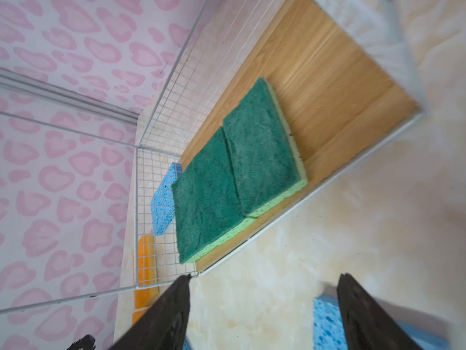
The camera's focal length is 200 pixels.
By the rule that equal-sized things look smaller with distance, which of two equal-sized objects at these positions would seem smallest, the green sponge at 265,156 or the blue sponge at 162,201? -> the blue sponge
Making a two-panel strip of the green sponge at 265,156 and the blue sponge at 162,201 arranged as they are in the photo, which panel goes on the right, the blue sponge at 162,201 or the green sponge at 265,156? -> the green sponge
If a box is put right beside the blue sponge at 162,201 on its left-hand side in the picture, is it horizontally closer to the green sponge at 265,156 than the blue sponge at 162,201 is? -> no
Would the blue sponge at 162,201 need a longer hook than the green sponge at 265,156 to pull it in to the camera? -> yes
